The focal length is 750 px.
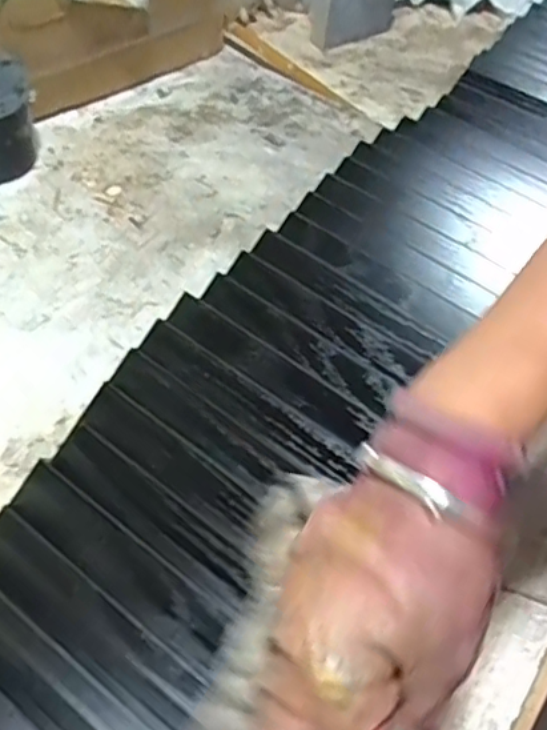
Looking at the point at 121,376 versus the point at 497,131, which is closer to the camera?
the point at 121,376

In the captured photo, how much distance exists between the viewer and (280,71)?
31.76 inches

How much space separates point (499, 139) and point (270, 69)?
0.981 ft

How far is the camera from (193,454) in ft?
1.373

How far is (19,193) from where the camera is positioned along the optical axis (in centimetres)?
62.3

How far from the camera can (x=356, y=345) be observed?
0.481 meters

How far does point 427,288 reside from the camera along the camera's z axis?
516 millimetres

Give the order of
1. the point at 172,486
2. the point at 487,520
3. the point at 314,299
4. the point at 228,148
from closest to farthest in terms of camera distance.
1. the point at 487,520
2. the point at 172,486
3. the point at 314,299
4. the point at 228,148

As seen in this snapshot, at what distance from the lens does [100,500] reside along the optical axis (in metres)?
0.399

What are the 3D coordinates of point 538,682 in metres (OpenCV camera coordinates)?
(0.144, 0.172, 0.421)

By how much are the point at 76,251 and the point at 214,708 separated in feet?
1.236

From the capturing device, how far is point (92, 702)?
13.39 inches

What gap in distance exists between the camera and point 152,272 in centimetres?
58.6

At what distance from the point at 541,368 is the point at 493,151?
0.399 m

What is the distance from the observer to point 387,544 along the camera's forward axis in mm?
260

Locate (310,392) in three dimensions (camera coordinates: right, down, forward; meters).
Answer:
(0.022, 0.016, 0.452)

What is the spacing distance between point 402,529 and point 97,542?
7.29 inches

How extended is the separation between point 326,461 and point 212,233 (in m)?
0.270

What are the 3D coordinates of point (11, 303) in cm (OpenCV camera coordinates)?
(-19.4, -4.6, 55.1)

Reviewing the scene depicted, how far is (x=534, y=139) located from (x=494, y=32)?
0.374 meters

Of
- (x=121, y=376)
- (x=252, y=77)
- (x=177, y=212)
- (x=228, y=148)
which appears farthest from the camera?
(x=252, y=77)

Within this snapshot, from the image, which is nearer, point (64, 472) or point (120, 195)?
point (64, 472)

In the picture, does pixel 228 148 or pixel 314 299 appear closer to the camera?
pixel 314 299
